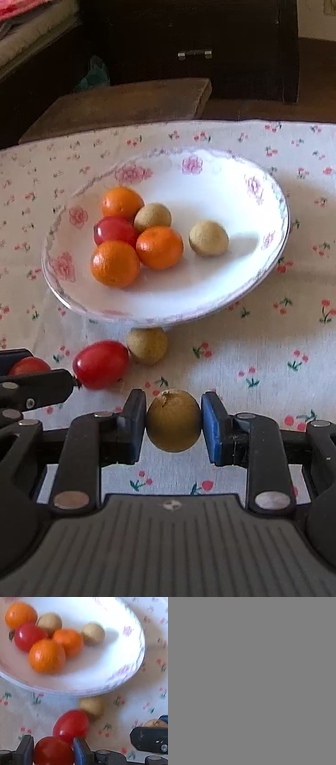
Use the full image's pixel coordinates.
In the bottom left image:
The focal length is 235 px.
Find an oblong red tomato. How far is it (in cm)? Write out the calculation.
Pixel: (71, 726)
Endpoints: (58, 718), (87, 732)
Size in the image = sqrt((87 - 58)^2 + (732 - 718)^2) = 32 px
Physical size ≈ 2.7 cm
Distance = focal length * physical size / size in the image = 235 * 2.7 / 32 = 19.8 cm
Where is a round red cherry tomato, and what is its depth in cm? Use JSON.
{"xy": [52, 761], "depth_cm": 13.8}
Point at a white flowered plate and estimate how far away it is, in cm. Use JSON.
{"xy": [116, 683], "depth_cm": 20.6}
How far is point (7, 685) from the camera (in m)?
0.23
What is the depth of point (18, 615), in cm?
24.4
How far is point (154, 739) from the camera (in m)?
0.15
